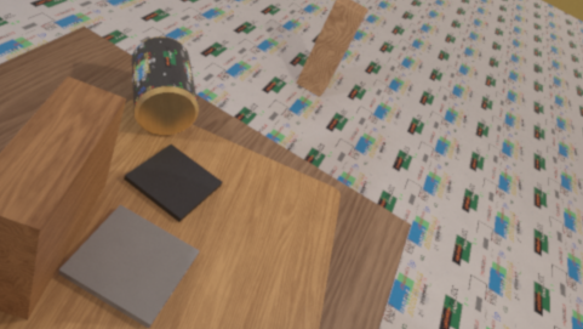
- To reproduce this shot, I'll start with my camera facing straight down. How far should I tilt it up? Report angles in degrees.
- 51°
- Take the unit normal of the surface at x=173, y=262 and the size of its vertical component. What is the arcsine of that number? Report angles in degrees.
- 90°
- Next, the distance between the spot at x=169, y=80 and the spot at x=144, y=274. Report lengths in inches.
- 9 in
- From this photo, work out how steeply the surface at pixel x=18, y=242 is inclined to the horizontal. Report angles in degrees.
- 90°
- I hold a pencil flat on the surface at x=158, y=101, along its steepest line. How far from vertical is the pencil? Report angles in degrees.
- 0°
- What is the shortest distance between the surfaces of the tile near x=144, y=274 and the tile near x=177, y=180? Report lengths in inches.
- 1 in
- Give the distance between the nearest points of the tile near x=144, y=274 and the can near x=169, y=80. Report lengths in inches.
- 5 in
